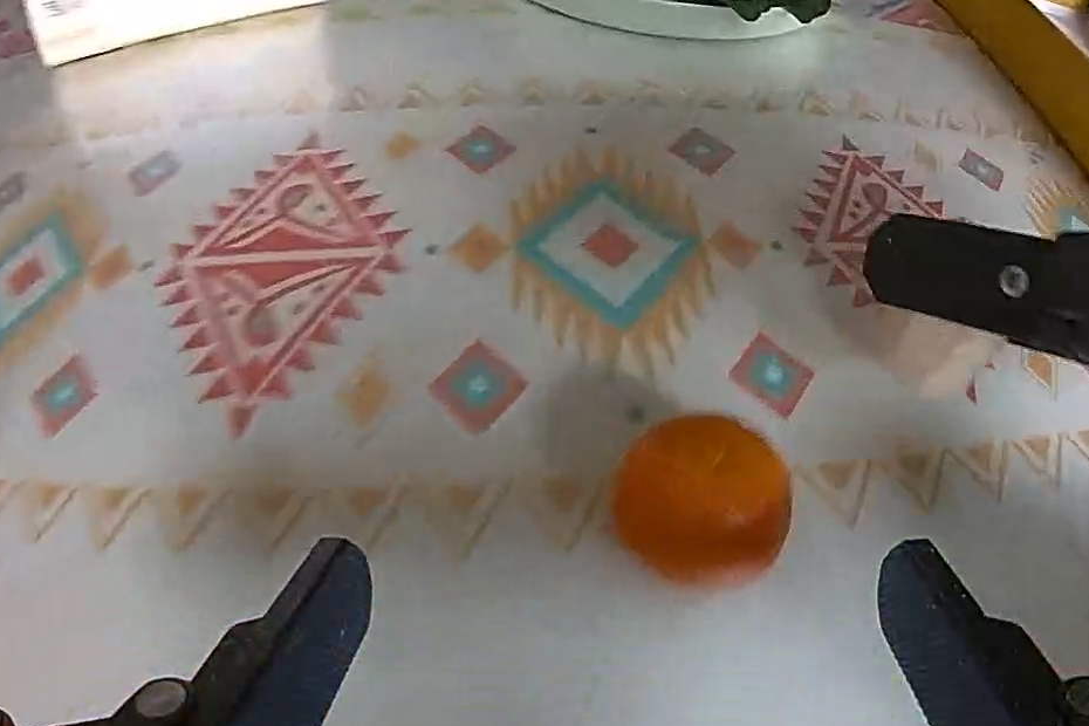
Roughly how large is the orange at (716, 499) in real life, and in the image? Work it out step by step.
True size ≈ 3.4 cm
Endpoints: (609, 499), (792, 499)
Size in pixels = 792 - 609 = 183 px
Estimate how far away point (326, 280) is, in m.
0.176
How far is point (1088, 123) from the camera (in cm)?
25.0
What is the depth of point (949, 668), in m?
0.083
